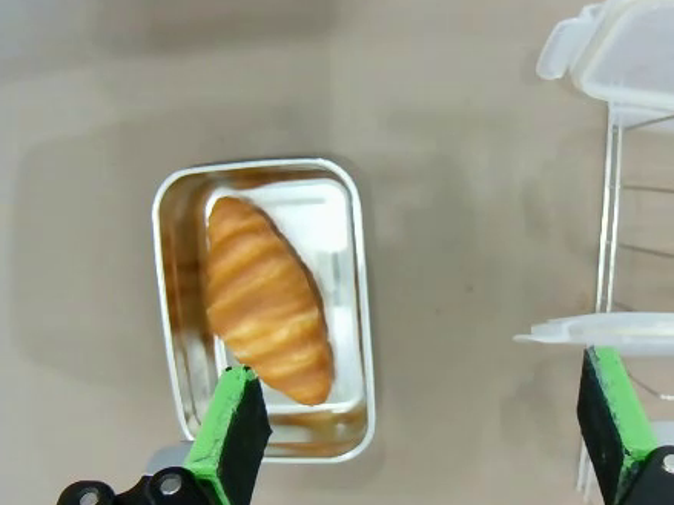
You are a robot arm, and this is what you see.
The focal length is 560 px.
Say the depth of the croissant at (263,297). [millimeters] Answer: 327
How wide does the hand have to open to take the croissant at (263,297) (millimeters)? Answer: 71
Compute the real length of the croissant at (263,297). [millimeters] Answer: 123
